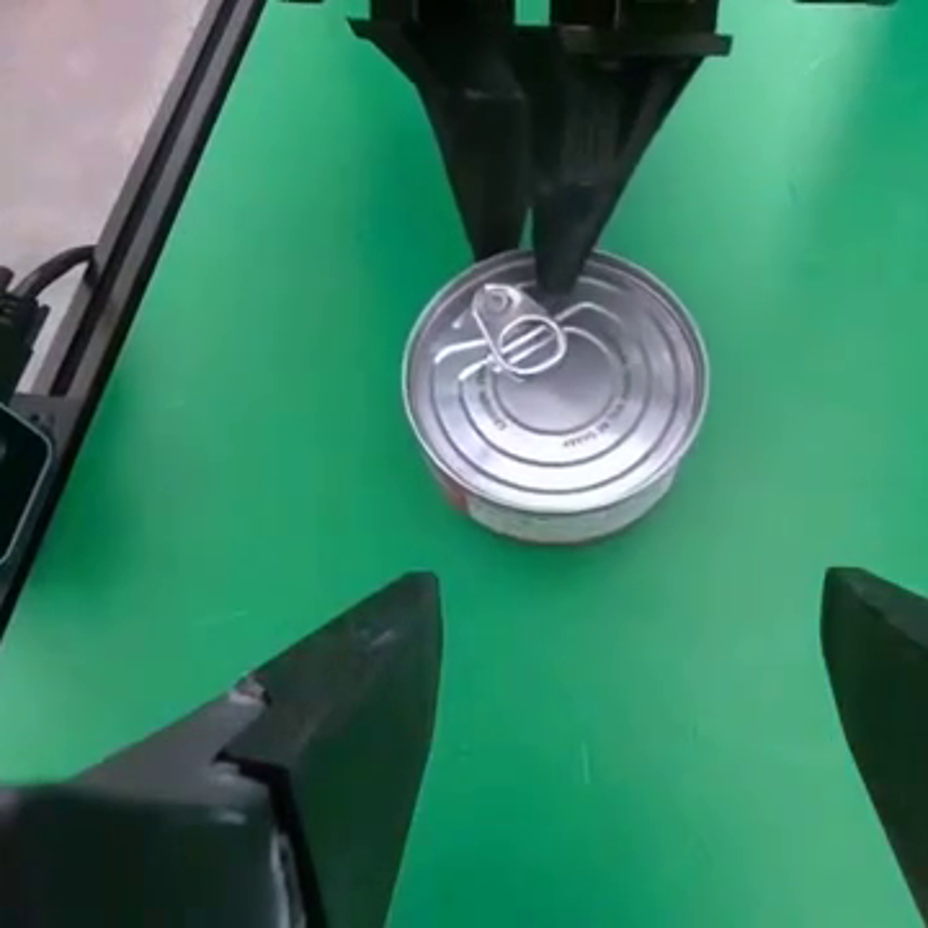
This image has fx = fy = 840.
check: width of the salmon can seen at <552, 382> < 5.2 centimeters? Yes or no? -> No.
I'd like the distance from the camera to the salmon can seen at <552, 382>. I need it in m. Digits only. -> 0.223
